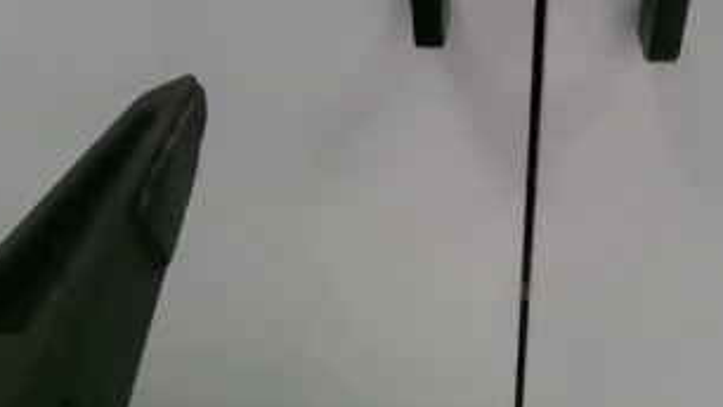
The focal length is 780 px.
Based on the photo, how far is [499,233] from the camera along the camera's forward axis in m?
0.316

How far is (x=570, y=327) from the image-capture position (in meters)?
0.347

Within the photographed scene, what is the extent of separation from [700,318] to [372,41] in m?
0.188

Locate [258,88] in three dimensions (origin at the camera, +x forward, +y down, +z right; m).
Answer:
(0.292, -0.043, -0.038)

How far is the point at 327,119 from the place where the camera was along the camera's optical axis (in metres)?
0.295

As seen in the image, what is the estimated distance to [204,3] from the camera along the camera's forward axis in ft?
0.887

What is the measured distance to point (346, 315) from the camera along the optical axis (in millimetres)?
373

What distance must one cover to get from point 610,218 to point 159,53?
0.602 feet

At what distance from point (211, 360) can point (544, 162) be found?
22.3 cm

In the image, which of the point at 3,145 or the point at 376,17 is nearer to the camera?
the point at 376,17

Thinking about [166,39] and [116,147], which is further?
[166,39]

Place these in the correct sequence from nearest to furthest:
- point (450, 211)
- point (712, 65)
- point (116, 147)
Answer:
point (116, 147)
point (712, 65)
point (450, 211)

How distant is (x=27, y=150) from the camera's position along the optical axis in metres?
0.345

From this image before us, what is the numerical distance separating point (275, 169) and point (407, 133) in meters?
0.060

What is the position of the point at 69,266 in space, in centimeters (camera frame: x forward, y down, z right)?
(8.9, 0.6, -3.1)

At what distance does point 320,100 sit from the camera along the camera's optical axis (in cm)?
28.9

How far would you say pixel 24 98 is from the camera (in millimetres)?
323

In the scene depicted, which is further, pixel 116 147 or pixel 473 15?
pixel 473 15

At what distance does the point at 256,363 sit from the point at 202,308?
4.5cm

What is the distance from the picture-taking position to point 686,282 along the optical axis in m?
0.313

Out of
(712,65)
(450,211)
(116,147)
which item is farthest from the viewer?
(450,211)

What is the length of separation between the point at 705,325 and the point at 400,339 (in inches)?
5.50

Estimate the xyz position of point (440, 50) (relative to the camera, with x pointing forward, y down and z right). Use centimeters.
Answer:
(26.3, -5.3, 2.7)
